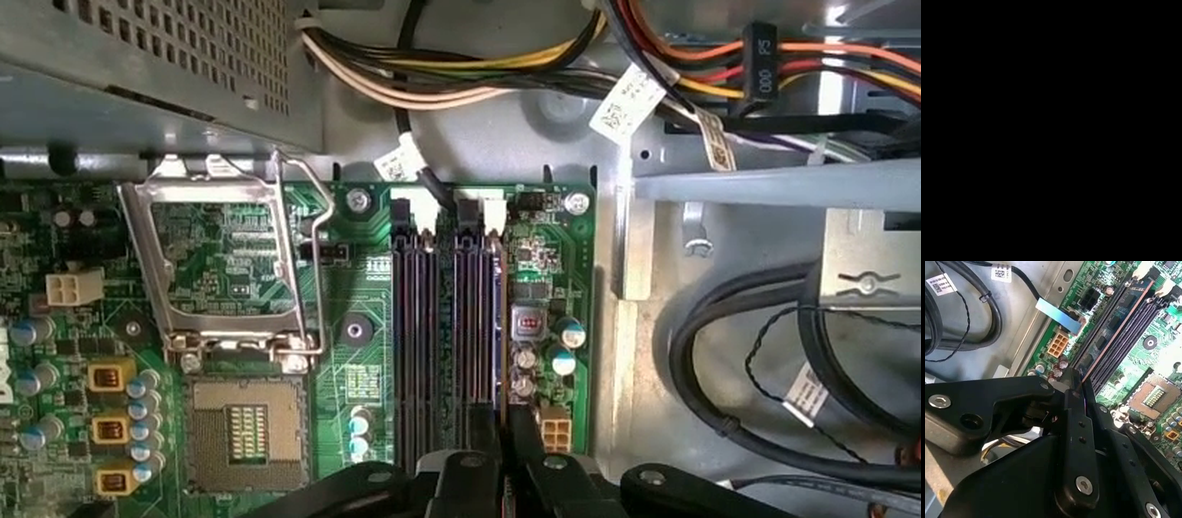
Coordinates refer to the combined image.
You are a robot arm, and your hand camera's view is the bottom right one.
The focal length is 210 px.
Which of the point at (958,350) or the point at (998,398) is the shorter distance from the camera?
the point at (998,398)
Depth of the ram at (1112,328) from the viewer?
approx. 16.4 centimetres
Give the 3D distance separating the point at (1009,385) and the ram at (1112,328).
approx. 10.5 centimetres
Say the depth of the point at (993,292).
approx. 17.4 centimetres
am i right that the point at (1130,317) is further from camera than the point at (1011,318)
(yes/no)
no
